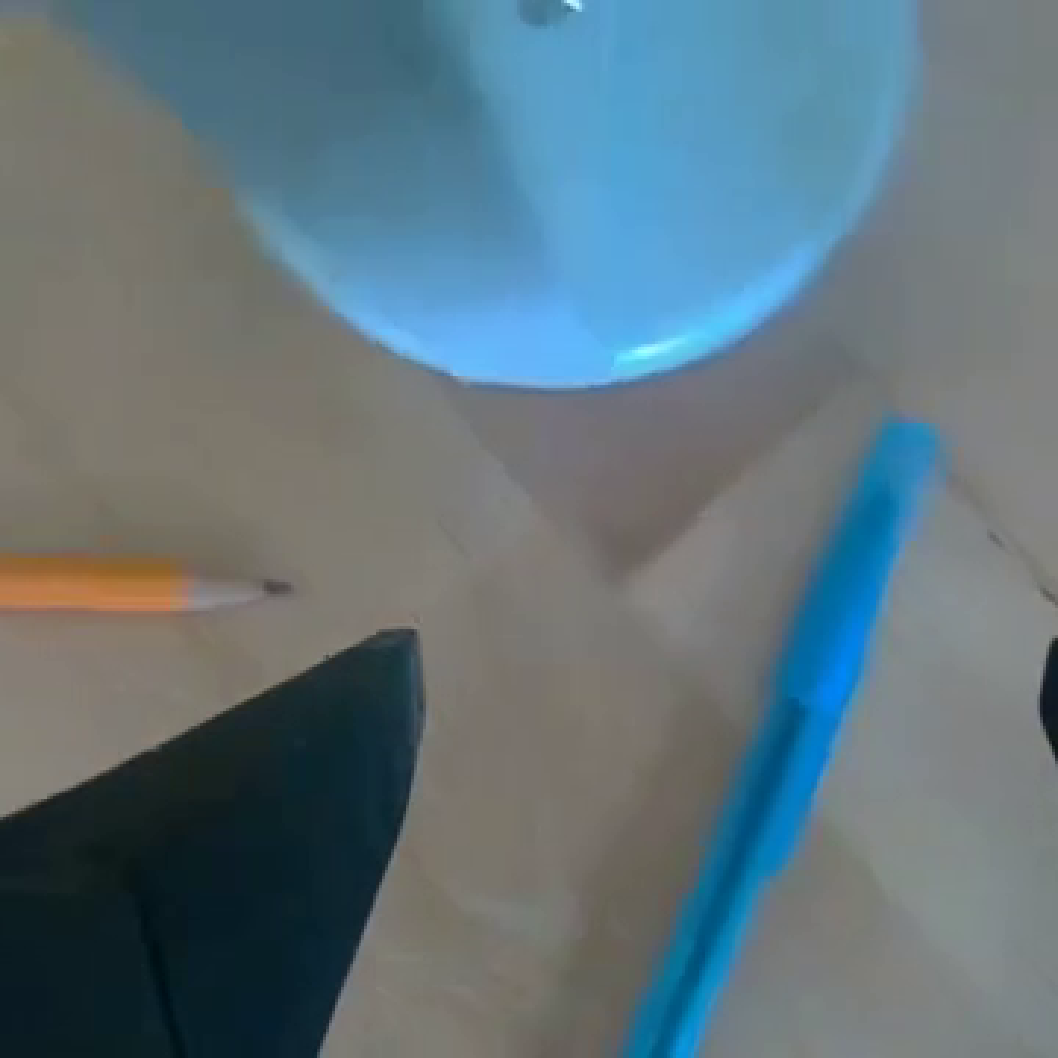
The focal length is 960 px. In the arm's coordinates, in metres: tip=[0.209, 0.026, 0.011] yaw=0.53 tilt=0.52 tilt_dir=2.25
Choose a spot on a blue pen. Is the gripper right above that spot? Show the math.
Blue pen: at (783, 724)
Going straight down, the gripper lands at: (749, 684)
Error right in the image ≈ 0.005 m
Error up in the image ≈ -0.006 m
Image right, in the arm's axes = (cos(yaw), sin(yaw)) = (cos(0.53), sin(0.53)) = (0.863, 0.506)
Image up, in the arm's axes = (-sin(yaw), cos(yaw)) = (-0.506, 0.863)
Move = error right * image right + error up * image up = 0.005 * (0.863, 0.506) + (-0.006) * (-0.506, 0.863) = (0.007, -0.003) m
New position = tip + move = (0.209, 0.026) + (0.007, -0.003) = (0.216, 0.023) m
Distance to move = sqrt(0.007^2 + (-0.003)^2) = 0.008 m
Lined up (within 0.02 m)? 0.008 < 0.02, so yes
